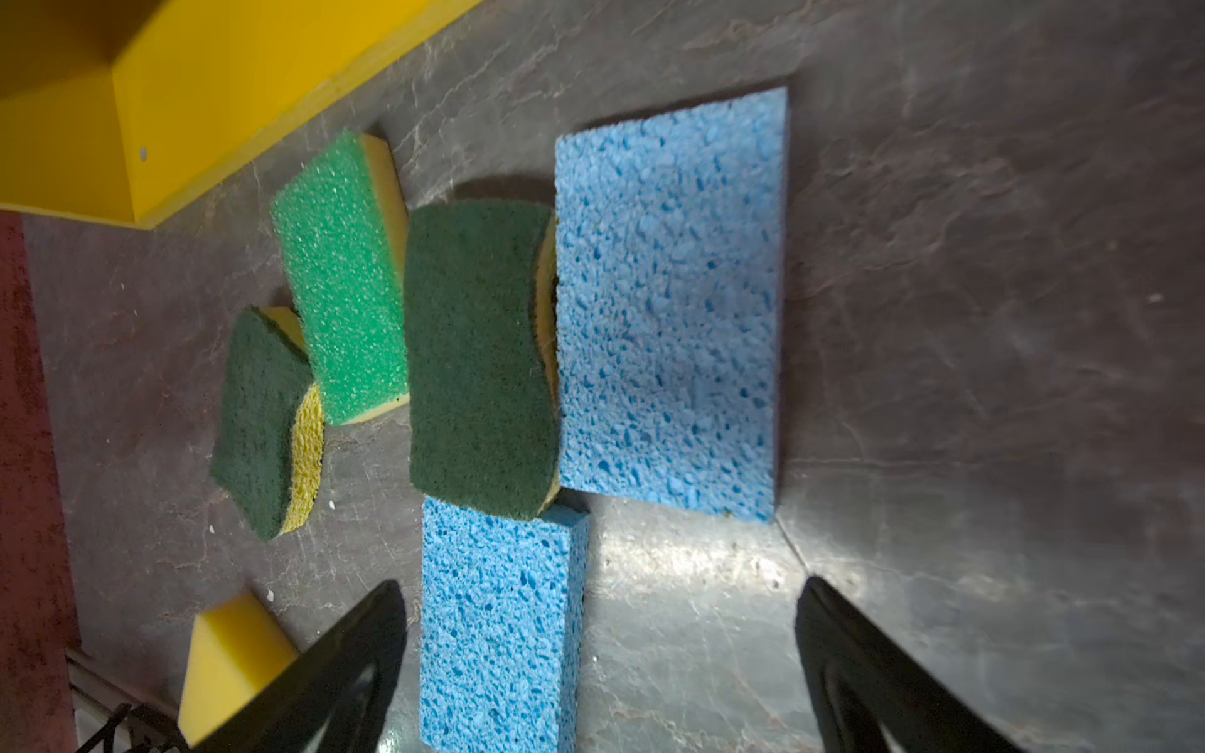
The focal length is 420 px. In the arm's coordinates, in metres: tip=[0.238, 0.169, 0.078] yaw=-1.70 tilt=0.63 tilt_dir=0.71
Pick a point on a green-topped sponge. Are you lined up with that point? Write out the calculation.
Green-topped sponge: pixel (265, 466)
Going straight down, the gripper lands at: (667, 516)
Offset right in the image ≈ -0.226 m
Offset up in the image ≈ -0.010 m (measured parallel to the ground, though from here the point appears above the landing spot)
Image right, in the arm's axes = (cos(yaw), sin(yaw)) = (cos(-1.70), sin(-1.70)) = (-0.129, -0.992)
Image up, in the arm's axes = (-sin(yaw), cos(yaw)) = (0.992, -0.129)
Move = offset right * image right + offset up * image up = -0.226 * (-0.129, -0.992) + (-0.010) * (0.992, -0.129) = (0.019, 0.225) m
Target = tip + move = (0.238, 0.169) + (0.019, 0.225) = (0.257, 0.394) m
Length of the move = sqrt(0.019^2 + 0.225^2) = 0.226 m
Lined up (within 0.02 m)? 0.226 >= 0.02, so no
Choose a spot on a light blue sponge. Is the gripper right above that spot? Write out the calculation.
Light blue sponge: pixel (671, 186)
Going straight down, the gripper lands at: (667, 516)
Offset right in the image ≈ 0.001 m
Offset up in the image ≈ 0.100 m
Image right, in the arm's axes = (cos(yaw), sin(yaw)) = (cos(-1.70), sin(-1.70)) = (-0.129, -0.992)
Image up, in the arm's axes = (-sin(yaw), cos(yaw)) = (0.992, -0.129)
Move = offset right * image right + offset up * image up = 0.001 * (-0.129, -0.992) + 0.100 * (0.992, -0.129) = (0.099, -0.014) m
Target = tip + move = (0.238, 0.169) + (0.099, -0.014) = (0.337, 0.155) m
Length of the move = sqrt(0.099^2 + (-0.014)^2) = 0.100 m
Lined up (within 0.02 m)? 0.100 >= 0.02, so no
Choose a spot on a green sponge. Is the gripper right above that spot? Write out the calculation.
Green sponge: pixel (483, 246)
Going straight down, the gripper lands at: (667, 516)
Offset right in the image ≈ -0.067 m
Offset up in the image ≈ 0.087 m
Image right, in the arm's axes = (cos(yaw), sin(yaw)) = (cos(-1.70), sin(-1.70)) = (-0.129, -0.992)
Image up, in the arm's axes = (-sin(yaw), cos(yaw)) = (0.992, -0.129)
Move = offset right * image right + offset up * image up = -0.067 * (-0.129, -0.992) + 0.087 * (0.992, -0.129) = (0.095, 0.055) m
Target = tip + move = (0.238, 0.169) + (0.095, 0.055) = (0.333, 0.224) m
Length of the move = sqrt(0.095^2 + 0.055^2) = 0.110 m
Lined up (within 0.02 m)? 0.110 >= 0.02, so no
